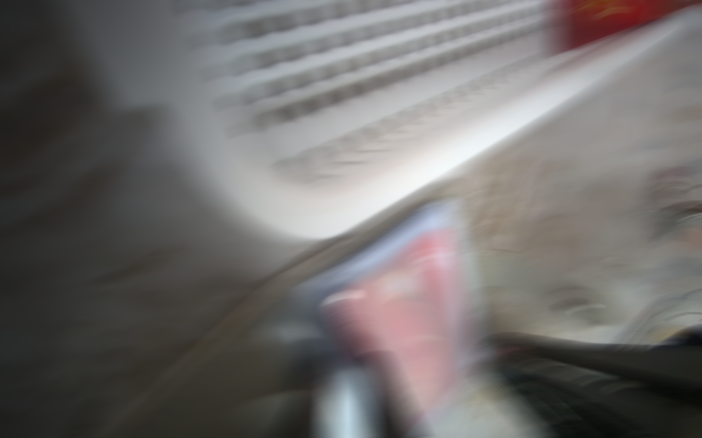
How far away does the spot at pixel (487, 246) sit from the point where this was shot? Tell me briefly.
14.1cm.
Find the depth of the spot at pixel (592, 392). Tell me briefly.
Somewhere near 9.7cm.
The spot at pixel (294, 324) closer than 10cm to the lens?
Yes.
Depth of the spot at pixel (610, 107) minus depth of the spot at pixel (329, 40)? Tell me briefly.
About 11.5cm further away.
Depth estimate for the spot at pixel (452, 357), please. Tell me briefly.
Approximately 12.0cm.
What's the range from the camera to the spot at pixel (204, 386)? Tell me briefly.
About 7.6cm from the camera.
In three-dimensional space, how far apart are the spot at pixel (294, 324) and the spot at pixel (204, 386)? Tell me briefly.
It comes to 3.1cm.
